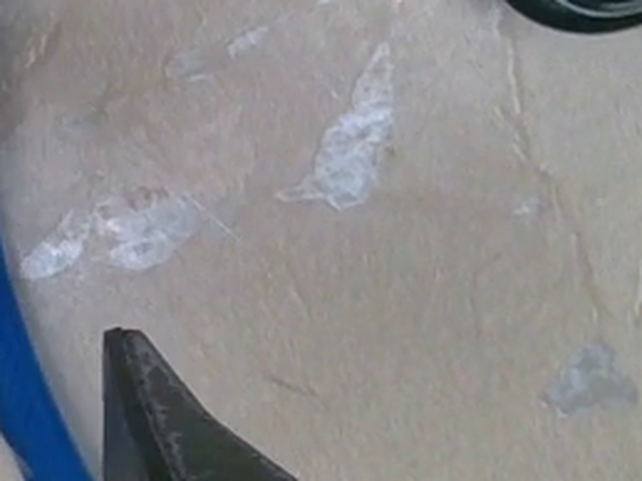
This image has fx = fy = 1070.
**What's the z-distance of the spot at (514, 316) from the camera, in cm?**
21.2

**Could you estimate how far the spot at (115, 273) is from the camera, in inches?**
7.4

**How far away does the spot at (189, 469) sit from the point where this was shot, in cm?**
9.3

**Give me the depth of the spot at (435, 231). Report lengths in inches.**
7.9

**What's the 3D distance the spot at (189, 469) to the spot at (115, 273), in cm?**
9.9

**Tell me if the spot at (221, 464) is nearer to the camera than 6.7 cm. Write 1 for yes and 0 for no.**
0

